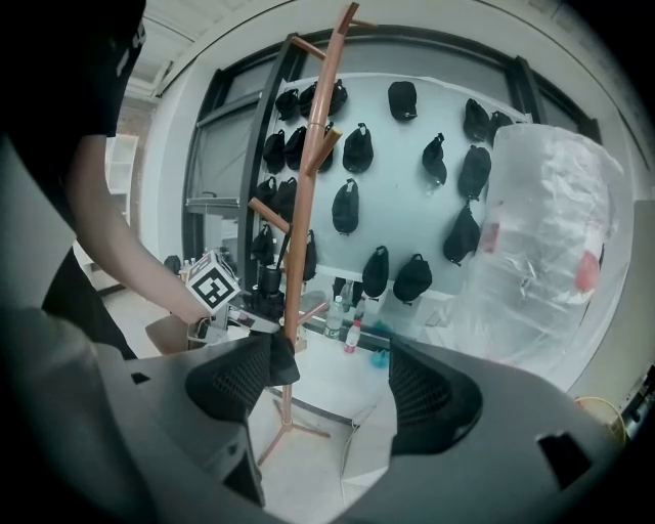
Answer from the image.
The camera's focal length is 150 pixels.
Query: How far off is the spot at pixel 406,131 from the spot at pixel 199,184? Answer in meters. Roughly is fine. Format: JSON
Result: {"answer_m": 1.58}
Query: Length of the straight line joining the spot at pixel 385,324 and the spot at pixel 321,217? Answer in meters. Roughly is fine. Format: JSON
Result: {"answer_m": 0.77}
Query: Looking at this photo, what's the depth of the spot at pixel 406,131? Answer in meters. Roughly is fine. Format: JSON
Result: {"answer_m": 0.60}
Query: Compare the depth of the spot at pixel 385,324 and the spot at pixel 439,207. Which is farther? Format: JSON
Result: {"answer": "spot at pixel 385,324"}
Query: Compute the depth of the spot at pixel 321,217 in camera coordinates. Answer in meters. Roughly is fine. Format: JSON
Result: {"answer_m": 0.84}
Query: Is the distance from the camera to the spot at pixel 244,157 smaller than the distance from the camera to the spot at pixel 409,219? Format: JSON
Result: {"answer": false}
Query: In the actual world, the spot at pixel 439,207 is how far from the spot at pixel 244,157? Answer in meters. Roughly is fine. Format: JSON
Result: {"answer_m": 1.19}
